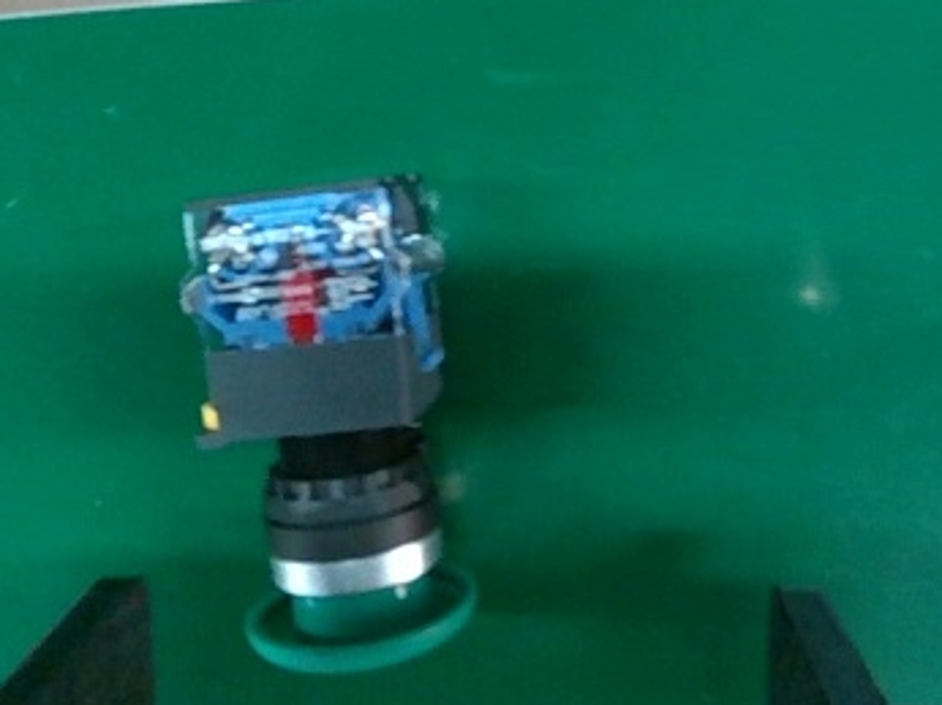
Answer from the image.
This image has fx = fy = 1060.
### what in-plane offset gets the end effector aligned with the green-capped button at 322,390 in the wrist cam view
2.2 cm left, 3.5 cm up.

